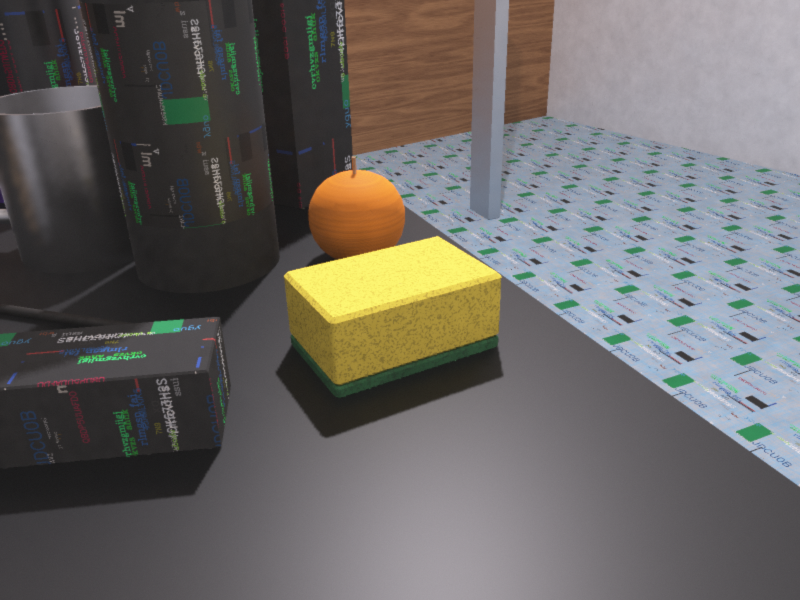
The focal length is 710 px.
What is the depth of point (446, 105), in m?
4.00
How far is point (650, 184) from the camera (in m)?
3.21
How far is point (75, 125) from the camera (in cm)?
40.3
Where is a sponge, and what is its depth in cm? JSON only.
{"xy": [391, 313], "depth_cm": 30.5}
